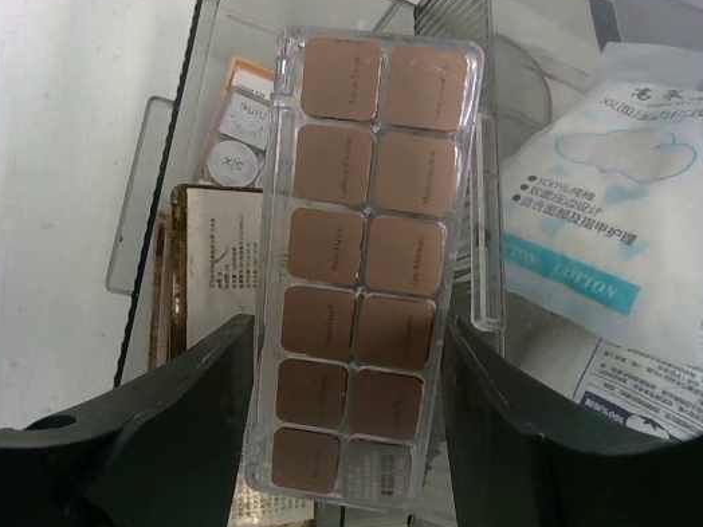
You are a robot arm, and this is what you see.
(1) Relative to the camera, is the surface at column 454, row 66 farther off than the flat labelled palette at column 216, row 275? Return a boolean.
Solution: false
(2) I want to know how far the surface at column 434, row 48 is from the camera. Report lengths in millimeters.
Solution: 125mm
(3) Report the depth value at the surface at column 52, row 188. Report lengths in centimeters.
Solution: 26cm
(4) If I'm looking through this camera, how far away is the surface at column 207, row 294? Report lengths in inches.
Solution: 7in
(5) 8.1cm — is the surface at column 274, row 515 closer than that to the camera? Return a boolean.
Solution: false
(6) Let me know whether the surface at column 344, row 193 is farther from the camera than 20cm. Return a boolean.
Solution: false
